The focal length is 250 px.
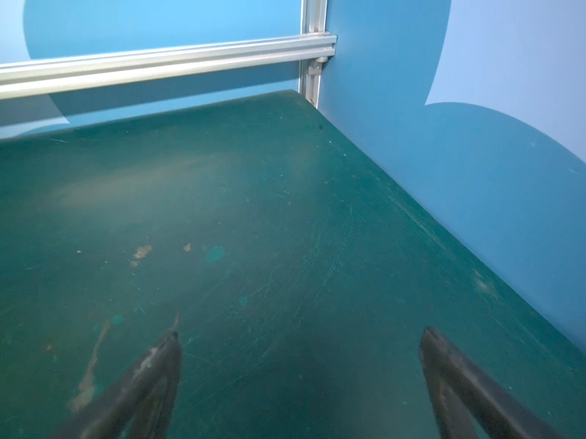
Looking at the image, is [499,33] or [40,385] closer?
[40,385]

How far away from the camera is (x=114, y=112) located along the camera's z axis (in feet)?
1.303

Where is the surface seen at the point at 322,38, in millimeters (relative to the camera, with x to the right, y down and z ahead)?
(51, -295, 405)

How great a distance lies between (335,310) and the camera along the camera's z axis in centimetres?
21.7

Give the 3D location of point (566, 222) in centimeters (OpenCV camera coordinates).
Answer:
(23.6, 0.2, 21.0)

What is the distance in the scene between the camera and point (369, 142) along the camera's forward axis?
395 millimetres

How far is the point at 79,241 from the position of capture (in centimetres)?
25.0

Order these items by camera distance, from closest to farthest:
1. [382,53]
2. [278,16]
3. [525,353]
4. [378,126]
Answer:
[525,353], [382,53], [378,126], [278,16]

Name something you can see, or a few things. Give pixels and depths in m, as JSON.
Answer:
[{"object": "bench", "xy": [284, 227], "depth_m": 0.271}]

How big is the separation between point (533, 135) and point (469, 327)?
171mm

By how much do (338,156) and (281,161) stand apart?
84mm

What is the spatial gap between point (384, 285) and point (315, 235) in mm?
81

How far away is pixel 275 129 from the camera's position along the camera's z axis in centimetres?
40.0

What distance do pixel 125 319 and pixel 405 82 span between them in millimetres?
384

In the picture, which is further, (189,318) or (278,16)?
(278,16)

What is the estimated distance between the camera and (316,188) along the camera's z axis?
1.026 feet

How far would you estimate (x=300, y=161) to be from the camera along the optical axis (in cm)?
34.7

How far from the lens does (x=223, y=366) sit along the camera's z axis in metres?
0.188
